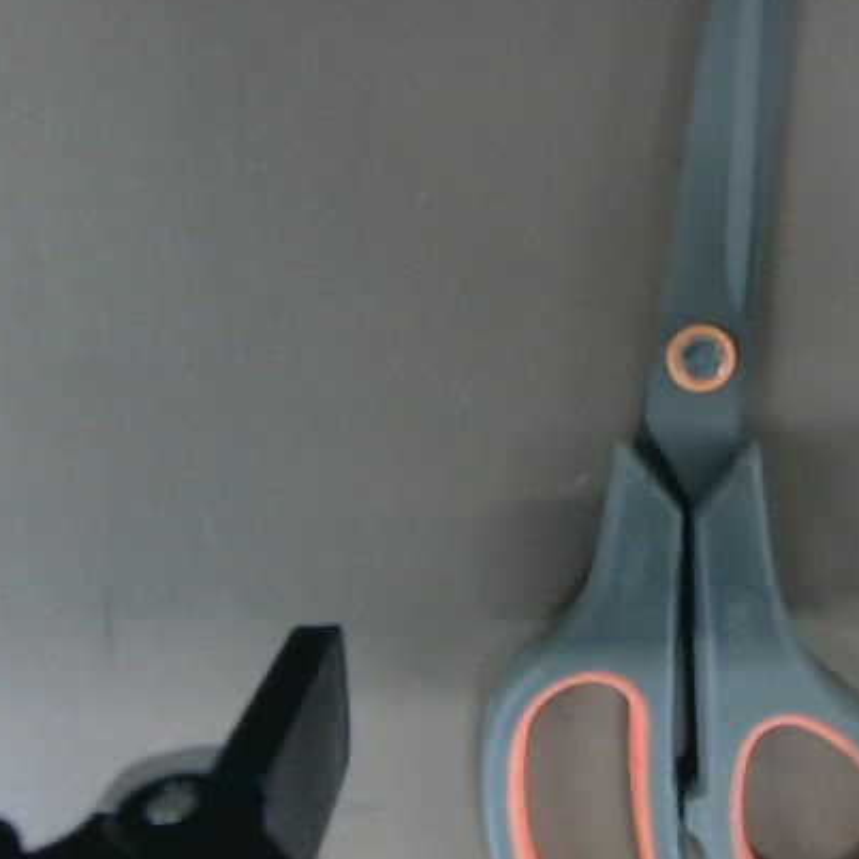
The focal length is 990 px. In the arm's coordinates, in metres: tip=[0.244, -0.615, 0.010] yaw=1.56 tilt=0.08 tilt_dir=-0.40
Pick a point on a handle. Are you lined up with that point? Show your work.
Handle: pixel (612, 642)
Going straight down, the gripper lands at: (637, 697)
Error right in the image ≈ -0.004 m
Error up in the image ≈ 0.010 m
Image right, in the arm's axes = (cos(yaw), sin(yaw)) = (cos(1.56), sin(1.56)) = (0.011, 1.000)
Image up, in the arm's axes = (-sin(yaw), cos(yaw)) = (-1.000, 0.011)
Move = error right · image right + error up · image up = -0.004 · (0.011, 1.000) + 0.010 · (-1.000, 0.011) = (-0.010, -0.004) m
Target = tip + move = (0.244, -0.615) + (-0.010, -0.004) = (0.234, -0.619) m
Length of the move = √((-0.010)² + (-0.004)²) = 0.011 m
Lined up (within 0.02 m)? 0.011 < 0.02, so yes
